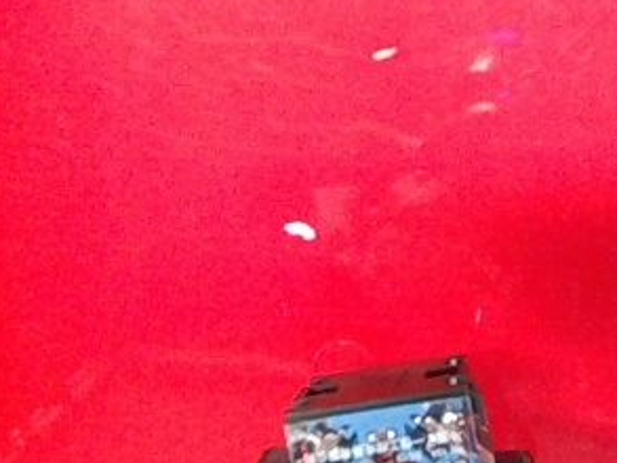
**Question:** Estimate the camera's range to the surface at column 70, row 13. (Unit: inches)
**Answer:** About 7.3 inches.

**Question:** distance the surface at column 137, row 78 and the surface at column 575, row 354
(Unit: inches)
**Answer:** My estimate is 4.5 inches.

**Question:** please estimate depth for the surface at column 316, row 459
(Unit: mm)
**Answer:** Estimated at 143 millimeters.

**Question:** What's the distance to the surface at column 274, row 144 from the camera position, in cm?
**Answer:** That's 18.2 centimeters.

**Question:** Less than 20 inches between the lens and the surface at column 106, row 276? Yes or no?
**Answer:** yes

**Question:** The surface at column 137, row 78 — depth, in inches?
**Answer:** That's 7.3 inches.

